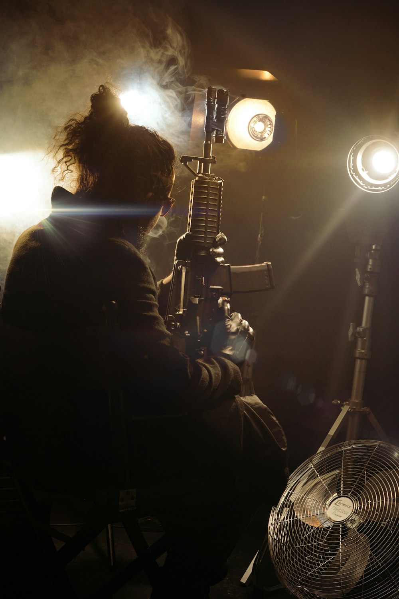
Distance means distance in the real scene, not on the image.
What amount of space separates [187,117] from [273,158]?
0.61 meters

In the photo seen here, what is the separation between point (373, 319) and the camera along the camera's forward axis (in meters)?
2.82

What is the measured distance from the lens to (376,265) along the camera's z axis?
234 centimetres

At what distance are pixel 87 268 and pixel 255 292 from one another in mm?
1814

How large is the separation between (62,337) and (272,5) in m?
2.56

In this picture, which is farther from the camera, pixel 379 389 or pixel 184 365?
pixel 379 389

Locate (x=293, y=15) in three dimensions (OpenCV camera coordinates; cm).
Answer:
(56, -169, 270)

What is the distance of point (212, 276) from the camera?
2.11 m

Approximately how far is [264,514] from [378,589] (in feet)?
3.17

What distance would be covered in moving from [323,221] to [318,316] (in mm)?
609

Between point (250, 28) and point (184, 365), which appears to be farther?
point (250, 28)

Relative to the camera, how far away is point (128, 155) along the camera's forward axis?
1281 mm

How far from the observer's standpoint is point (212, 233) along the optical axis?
2.03 m

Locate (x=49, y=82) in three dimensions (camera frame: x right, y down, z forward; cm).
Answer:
(-90, -130, 273)

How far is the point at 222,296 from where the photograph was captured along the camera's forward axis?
214cm

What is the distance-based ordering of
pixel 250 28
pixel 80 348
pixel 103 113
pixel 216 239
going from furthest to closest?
pixel 250 28 → pixel 216 239 → pixel 103 113 → pixel 80 348

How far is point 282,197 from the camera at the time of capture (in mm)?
2947

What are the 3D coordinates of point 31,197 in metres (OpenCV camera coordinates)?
(-1.03, -0.62, 2.77)

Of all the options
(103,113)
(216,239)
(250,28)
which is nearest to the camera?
(103,113)

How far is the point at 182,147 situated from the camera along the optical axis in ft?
9.55

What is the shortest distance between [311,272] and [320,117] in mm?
975

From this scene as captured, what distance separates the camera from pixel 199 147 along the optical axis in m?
2.91

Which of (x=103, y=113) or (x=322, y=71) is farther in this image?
(x=322, y=71)
